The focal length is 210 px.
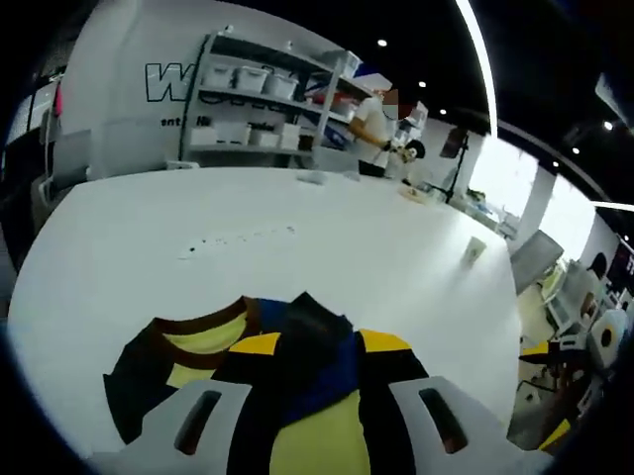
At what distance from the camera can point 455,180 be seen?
1.752m

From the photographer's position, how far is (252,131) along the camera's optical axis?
2036 millimetres

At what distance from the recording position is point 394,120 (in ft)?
4.772

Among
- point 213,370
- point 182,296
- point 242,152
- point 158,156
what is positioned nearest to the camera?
point 213,370

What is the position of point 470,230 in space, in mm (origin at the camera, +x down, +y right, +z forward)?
(-43, 889, 1028)

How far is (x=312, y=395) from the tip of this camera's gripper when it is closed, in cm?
11.0

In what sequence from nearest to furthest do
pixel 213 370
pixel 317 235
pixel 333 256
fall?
pixel 213 370
pixel 333 256
pixel 317 235

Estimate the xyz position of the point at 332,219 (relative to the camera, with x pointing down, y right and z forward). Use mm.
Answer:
(-52, 33, 600)

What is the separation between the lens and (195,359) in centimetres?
16.3

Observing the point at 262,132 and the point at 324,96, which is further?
the point at 324,96

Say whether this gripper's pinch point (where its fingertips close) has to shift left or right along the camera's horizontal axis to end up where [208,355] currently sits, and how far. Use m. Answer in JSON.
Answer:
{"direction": "left", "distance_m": 0.116}

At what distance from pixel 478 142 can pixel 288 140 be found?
484.5 cm

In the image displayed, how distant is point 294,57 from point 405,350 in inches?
99.13

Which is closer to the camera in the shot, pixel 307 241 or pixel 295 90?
pixel 307 241

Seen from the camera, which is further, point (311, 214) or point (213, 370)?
point (311, 214)

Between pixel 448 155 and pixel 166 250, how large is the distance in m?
2.180

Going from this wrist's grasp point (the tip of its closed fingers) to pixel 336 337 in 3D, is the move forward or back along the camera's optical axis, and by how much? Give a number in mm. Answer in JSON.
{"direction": "forward", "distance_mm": 94}

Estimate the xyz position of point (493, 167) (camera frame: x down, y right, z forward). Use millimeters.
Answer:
(-1701, 4228, 3637)

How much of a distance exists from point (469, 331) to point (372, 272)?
23.8 cm

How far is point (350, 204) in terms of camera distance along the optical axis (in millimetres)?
774

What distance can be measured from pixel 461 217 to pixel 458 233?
22.13 inches

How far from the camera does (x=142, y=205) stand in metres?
0.394

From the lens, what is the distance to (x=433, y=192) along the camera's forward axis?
66.32 inches

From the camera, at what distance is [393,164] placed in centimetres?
177.5

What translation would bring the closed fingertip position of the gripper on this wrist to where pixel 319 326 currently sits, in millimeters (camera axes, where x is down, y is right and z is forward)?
(52, 1, 104)

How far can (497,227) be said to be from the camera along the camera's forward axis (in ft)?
7.680

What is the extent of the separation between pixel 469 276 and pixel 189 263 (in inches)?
26.88
